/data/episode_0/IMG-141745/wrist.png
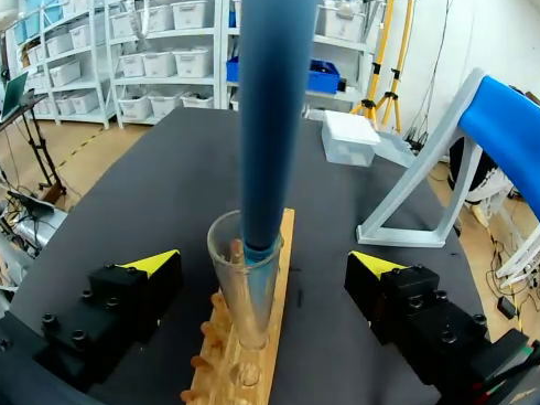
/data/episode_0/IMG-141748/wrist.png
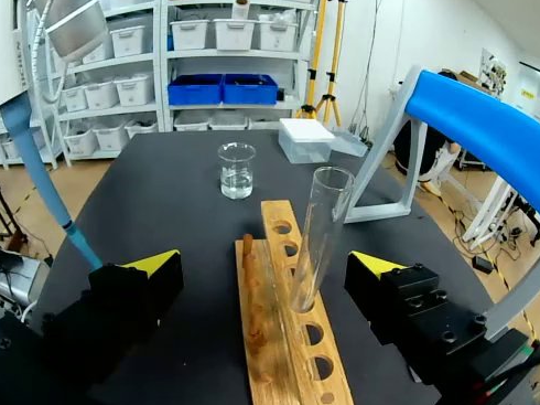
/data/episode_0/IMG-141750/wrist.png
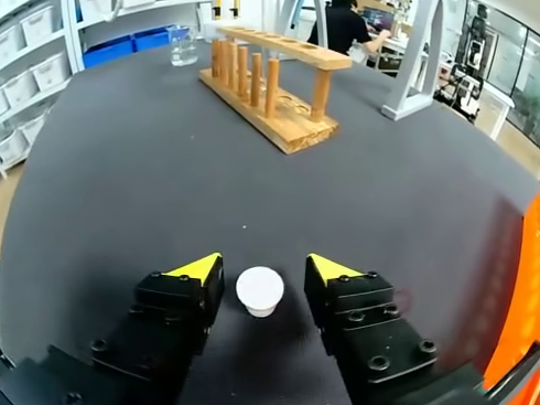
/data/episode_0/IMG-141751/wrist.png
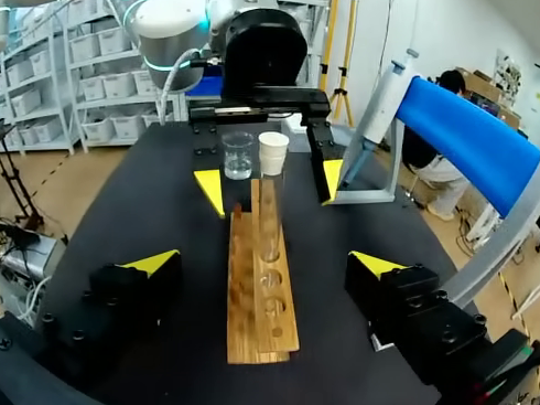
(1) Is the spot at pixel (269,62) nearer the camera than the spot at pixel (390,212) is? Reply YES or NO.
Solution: YES
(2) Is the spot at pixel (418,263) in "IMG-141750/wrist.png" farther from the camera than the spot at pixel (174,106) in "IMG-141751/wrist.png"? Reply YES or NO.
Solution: NO
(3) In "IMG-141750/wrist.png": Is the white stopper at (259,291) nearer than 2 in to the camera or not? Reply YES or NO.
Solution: NO
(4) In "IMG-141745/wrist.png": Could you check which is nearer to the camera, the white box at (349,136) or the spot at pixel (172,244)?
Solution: the spot at pixel (172,244)
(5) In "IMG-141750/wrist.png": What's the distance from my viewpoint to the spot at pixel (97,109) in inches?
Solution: 10.4 in
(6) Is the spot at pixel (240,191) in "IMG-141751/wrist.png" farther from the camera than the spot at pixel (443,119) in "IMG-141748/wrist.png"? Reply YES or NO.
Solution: YES
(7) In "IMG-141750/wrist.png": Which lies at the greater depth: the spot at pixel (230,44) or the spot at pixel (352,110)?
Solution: the spot at pixel (352,110)
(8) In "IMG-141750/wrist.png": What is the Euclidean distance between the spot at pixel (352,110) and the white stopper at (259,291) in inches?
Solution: 10.4 in
